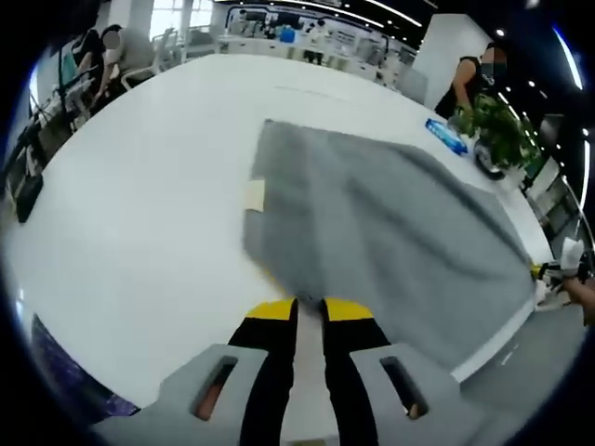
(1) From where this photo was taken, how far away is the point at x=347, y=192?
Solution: 21.1 centimeters
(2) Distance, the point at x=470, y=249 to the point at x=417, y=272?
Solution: 12.9 centimeters
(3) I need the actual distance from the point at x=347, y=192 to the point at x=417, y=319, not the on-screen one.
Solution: 14.8 centimeters
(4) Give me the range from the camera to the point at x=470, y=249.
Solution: 20.4 centimeters
